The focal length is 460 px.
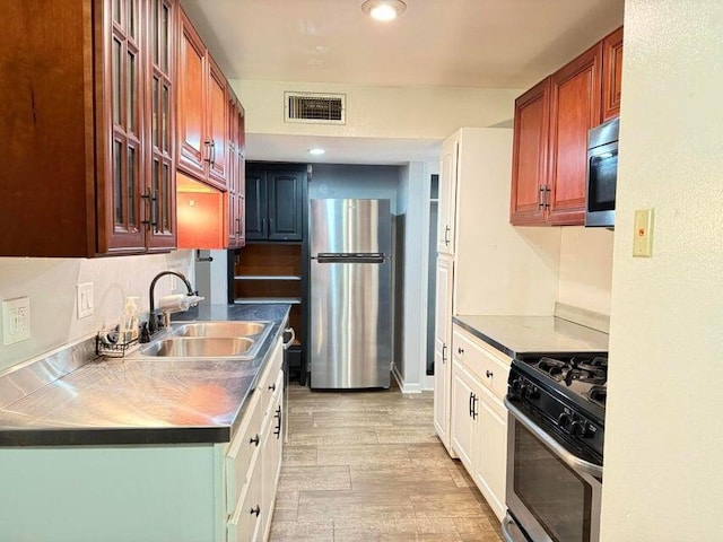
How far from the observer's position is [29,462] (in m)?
1.07

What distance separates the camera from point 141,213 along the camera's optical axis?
1.34 meters

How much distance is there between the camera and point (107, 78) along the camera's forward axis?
1.11m

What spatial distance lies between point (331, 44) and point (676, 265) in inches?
82.6

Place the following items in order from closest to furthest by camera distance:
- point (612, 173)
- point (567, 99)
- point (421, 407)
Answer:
point (612, 173)
point (567, 99)
point (421, 407)

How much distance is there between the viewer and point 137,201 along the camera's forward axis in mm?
1312

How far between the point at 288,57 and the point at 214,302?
2.48 metres

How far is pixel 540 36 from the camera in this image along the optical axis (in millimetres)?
2354

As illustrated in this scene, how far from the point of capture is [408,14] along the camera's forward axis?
6.91 feet

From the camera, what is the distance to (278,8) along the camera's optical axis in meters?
2.08

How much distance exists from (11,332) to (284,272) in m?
3.48

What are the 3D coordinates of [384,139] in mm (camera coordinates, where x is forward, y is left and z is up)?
(3164, -158, 900)

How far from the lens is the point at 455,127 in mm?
3141

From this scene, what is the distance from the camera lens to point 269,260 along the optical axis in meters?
4.75

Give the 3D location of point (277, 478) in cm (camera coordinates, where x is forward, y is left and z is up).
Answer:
(239, 44, -107)

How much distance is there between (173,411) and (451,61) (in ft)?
7.80

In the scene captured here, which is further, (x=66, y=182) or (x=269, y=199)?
(x=269, y=199)

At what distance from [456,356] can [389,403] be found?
4.37 feet

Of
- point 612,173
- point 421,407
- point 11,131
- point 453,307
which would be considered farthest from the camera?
point 421,407

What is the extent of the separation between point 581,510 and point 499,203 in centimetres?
183

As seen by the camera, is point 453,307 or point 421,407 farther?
point 421,407

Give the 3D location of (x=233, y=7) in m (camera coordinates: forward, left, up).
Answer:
(2.08, 0.58, 1.18)

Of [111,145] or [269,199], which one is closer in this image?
[111,145]
